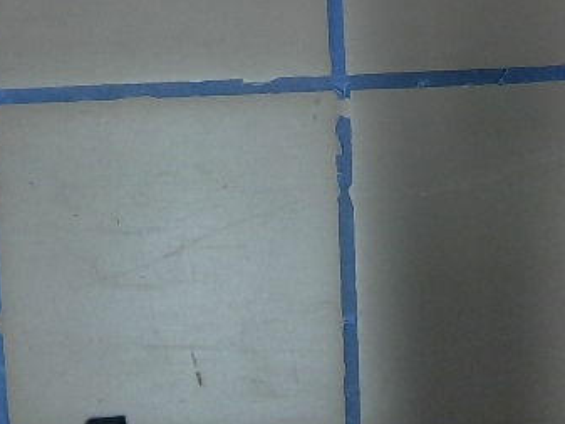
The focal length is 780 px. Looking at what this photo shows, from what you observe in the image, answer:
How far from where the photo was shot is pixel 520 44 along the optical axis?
477 mm

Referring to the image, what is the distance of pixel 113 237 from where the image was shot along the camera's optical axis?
0.521 meters

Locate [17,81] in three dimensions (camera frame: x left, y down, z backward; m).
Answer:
(0.173, -0.086, -0.508)

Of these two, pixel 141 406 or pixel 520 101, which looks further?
pixel 141 406

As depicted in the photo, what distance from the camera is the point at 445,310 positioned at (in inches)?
20.08

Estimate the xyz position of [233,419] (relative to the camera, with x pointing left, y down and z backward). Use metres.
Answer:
(0.032, 0.139, -0.535)

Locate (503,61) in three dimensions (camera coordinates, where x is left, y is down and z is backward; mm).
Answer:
(-139, -95, -479)

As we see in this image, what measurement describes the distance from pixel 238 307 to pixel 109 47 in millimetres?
190

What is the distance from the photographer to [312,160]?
501 mm

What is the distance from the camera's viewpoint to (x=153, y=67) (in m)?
0.499

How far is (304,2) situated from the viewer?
0.484 m

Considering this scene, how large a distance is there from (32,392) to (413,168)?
0.979 ft

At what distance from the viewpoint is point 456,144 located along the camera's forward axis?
49.1cm

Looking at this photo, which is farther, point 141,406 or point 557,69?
point 141,406

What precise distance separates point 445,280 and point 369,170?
3.43 inches

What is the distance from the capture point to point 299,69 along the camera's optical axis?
49.1 cm

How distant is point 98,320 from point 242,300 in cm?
9.8

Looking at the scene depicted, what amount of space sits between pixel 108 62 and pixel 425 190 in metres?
0.221

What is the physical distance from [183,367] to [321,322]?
0.320 ft

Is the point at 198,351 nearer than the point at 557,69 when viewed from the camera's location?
No

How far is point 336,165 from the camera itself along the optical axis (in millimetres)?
500
